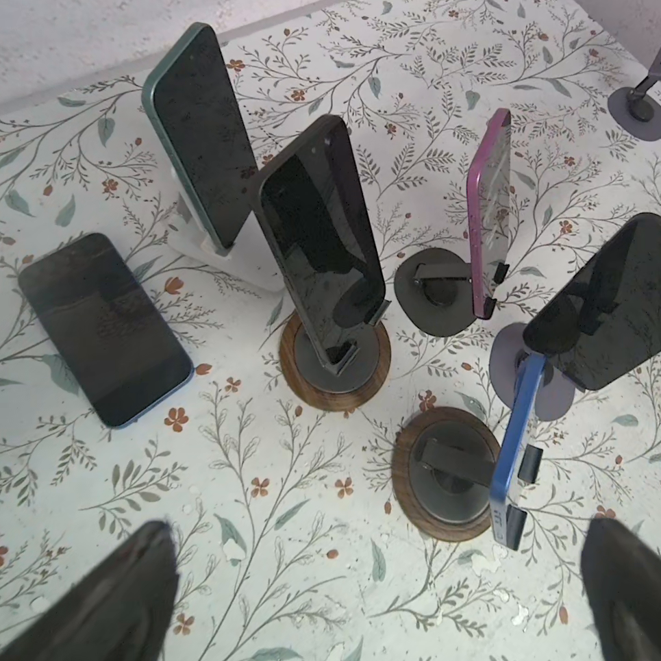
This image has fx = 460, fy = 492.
Q: Measuring how far the blue-edged phone at pixel column 505, row 485 is from the dark phone at pixel column 629, row 303, with the tape's end hooked on the dark phone at pixel column 629, row 303, which way does the tape run across the photo: left or right?
a: right
b: left
A: b: left
Q: Trimming the picture from its left side, which would disappear sooner: the blue-edged phone at pixel column 505, row 485 or the dark phone at pixel column 629, row 303?
a: the dark phone
b: the blue-edged phone
A: b: the blue-edged phone
